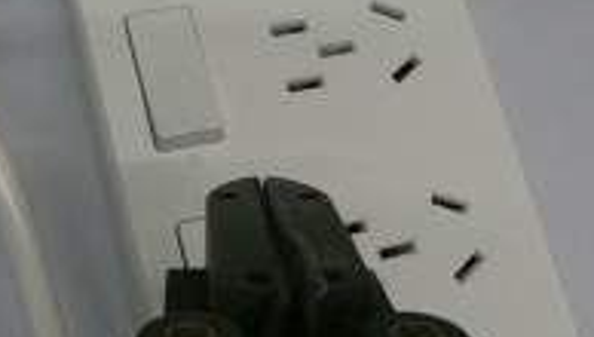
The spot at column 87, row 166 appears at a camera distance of 14.7 centimetres.
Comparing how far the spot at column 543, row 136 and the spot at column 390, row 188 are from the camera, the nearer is the spot at column 390, row 188.
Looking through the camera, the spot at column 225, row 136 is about 13.2 centimetres away.
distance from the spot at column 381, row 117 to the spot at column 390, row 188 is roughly 1.5 centimetres
